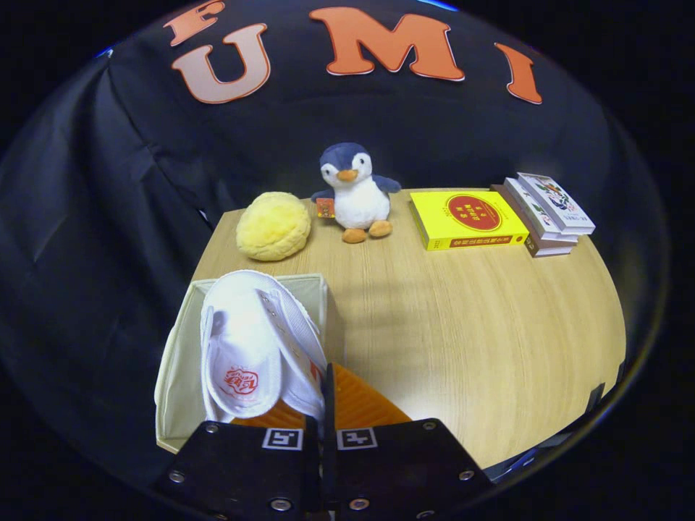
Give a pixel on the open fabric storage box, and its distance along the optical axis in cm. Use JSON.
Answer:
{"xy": [174, 362], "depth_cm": 20.9}

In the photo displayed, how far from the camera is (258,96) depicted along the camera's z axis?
0.475 meters

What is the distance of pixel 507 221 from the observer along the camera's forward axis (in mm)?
464

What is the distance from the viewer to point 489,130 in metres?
0.489

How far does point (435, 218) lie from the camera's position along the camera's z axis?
0.486 metres

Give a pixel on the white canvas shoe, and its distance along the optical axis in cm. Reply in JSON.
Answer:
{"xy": [258, 347], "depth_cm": 12.3}

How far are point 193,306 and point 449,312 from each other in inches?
15.89

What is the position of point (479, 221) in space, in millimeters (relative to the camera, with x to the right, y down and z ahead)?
(300, -103, 473)

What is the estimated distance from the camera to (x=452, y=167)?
0.623 meters

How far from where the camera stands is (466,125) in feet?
1.627

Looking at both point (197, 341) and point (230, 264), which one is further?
point (230, 264)

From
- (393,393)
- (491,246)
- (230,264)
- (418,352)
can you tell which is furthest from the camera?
(230,264)

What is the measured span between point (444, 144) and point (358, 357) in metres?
0.651

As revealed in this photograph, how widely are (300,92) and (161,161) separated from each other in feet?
1.957

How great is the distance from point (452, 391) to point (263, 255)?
44.9 centimetres

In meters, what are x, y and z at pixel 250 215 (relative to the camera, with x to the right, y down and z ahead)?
(-0.188, -0.105, 0.434)

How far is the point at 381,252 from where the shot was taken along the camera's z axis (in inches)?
19.32

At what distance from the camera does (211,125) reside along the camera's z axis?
55.1 cm

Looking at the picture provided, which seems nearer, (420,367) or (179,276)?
(420,367)
